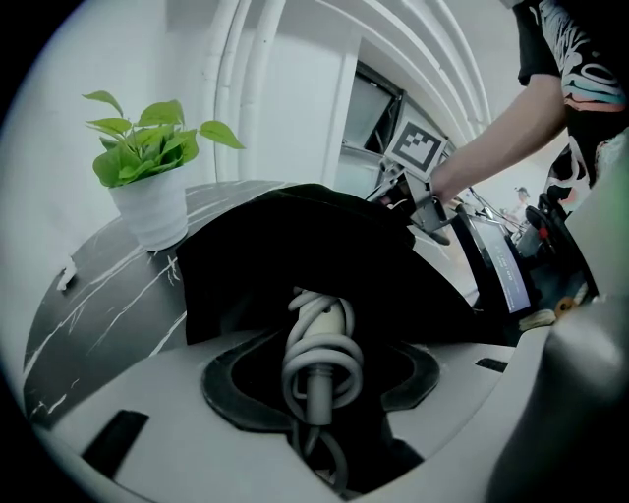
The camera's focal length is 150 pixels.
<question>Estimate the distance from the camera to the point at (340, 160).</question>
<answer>1.4 m.</answer>
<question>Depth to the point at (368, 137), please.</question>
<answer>1.6 m.</answer>
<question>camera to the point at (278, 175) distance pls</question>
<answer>0.9 m.</answer>
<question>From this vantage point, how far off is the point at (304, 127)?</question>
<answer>0.8 m.</answer>
